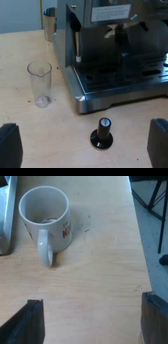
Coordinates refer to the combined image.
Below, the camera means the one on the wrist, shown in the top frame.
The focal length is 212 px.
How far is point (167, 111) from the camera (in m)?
0.540
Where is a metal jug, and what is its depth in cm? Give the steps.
Position in the image: (49, 22)
Endpoints: (49, 7), (49, 41)
Apparent size = 41 - 7 = 34 px
Physical size ≈ 10.6 cm
Distance from the camera = focal length * physical size / apparent size = 212 * 10.6 / 34 = 66.1 cm
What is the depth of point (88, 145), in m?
0.459
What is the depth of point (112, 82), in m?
0.522
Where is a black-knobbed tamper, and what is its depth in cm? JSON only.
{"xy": [102, 134], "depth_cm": 43.5}
